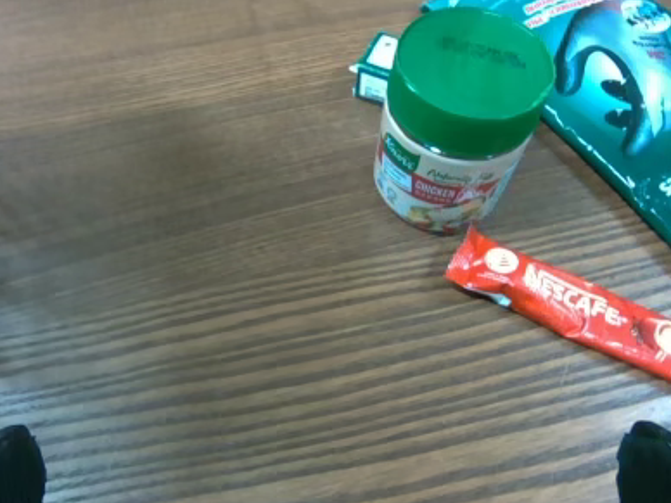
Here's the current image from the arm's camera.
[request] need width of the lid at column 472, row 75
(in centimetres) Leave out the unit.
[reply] 6.1
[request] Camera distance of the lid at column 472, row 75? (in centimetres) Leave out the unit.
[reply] 22.3
